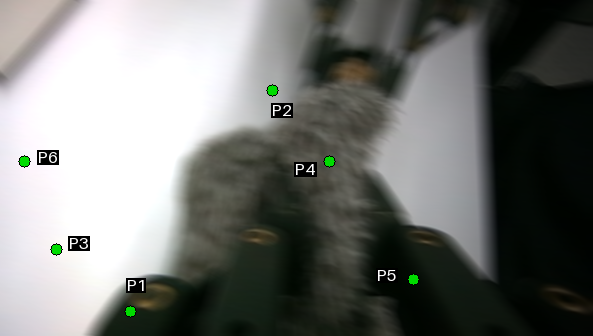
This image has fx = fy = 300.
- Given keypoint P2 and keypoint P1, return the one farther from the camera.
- Keypoint P2
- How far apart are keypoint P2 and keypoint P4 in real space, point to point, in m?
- 0.134 meters
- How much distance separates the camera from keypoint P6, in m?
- 0.185 meters
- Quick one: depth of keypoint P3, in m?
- 0.172 meters
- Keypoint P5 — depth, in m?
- 0.065 meters
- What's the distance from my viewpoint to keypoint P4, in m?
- 0.085 meters
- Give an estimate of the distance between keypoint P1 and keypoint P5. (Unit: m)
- 0.055 meters
